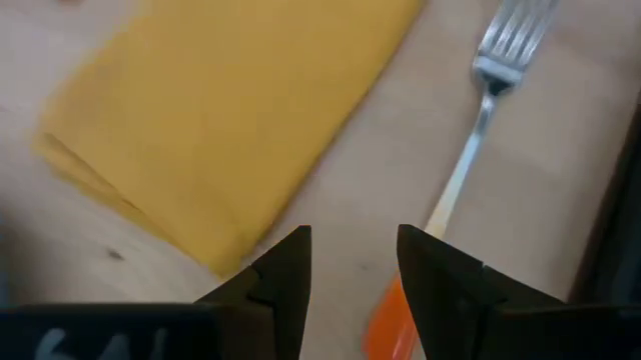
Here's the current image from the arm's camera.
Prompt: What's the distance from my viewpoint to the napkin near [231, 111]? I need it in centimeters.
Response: 15.3

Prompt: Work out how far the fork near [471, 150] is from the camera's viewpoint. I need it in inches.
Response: 6.1

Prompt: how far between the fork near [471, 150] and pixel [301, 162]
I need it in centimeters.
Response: 8.2

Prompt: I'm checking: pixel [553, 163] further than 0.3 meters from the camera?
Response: No.

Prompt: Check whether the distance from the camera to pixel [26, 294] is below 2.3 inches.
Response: No.

